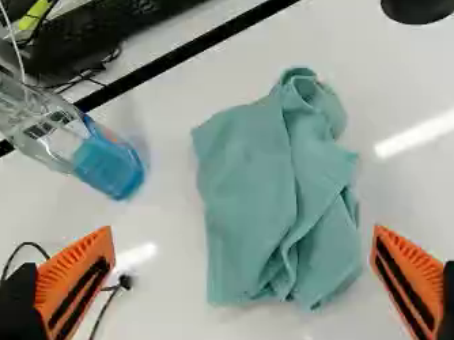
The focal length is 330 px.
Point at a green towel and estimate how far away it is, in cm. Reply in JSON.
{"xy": [275, 173], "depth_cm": 30.4}
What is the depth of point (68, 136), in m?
0.317
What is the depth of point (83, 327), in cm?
35.0
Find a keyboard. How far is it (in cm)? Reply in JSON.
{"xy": [72, 41], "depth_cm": 51.9}
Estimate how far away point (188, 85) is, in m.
0.459
